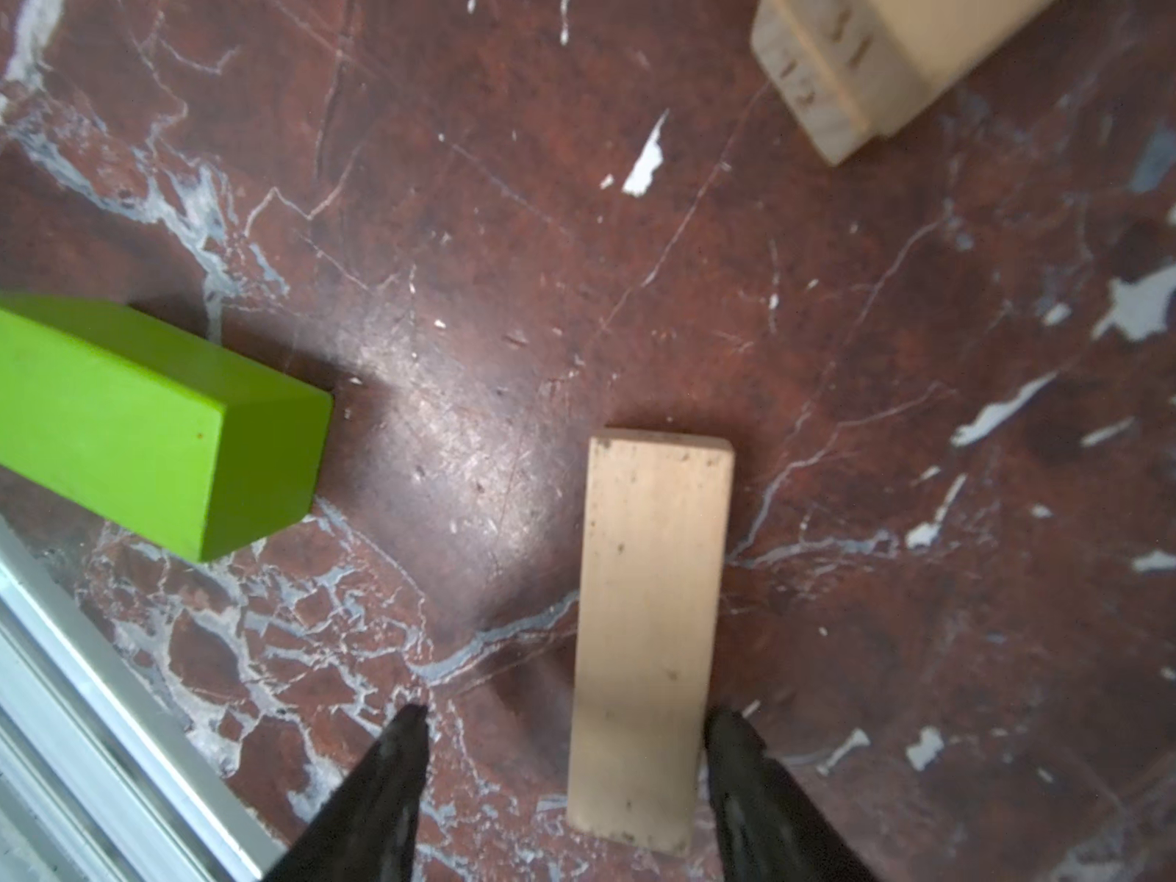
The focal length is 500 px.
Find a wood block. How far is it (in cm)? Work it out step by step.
Position in the image: (660, 479)
Edge pixels: (629, 842), (663, 433)
Size in the image = sqrt((663 - 629)^2 + (842 - 433)^2) = 410 px
Actual size: about 7.7 cm
Depth = focal length * actual size / size in the image = 500 * 7.7 / 410 = 9.4 cm
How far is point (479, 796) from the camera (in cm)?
12.1
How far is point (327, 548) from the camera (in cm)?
12.0
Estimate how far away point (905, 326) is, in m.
0.087
